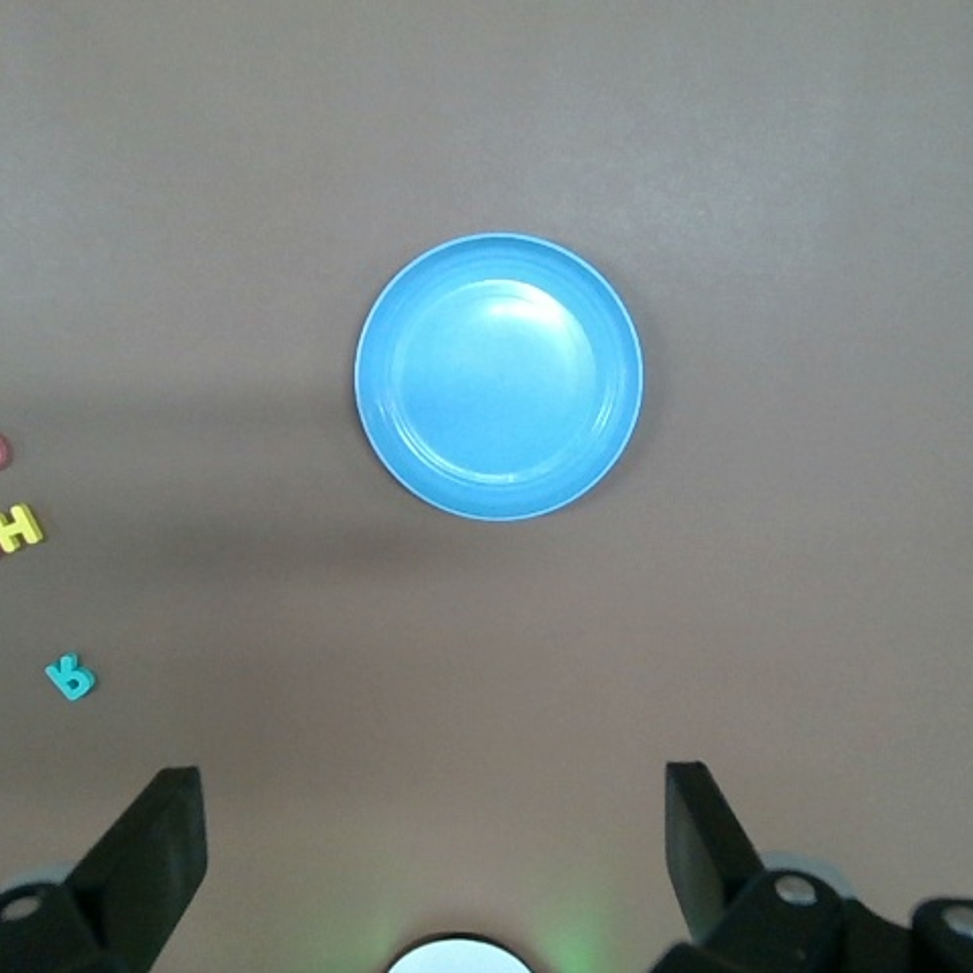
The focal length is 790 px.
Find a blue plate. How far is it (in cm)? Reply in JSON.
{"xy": [499, 355], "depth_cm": 55.5}
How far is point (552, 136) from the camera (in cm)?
52.3
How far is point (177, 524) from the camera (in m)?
0.59
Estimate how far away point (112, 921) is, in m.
0.11
